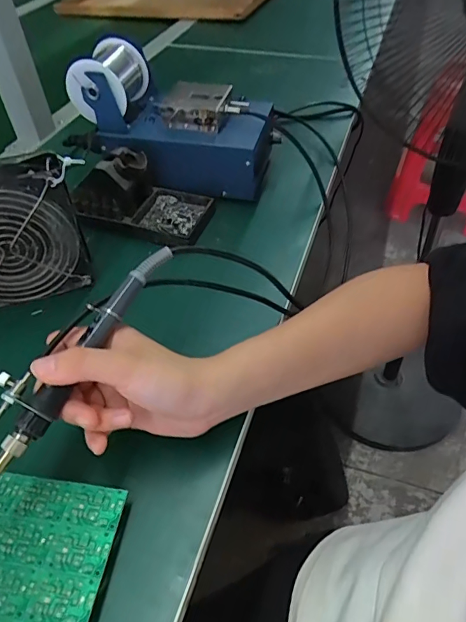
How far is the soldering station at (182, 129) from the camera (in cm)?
51.8
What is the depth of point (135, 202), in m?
0.455
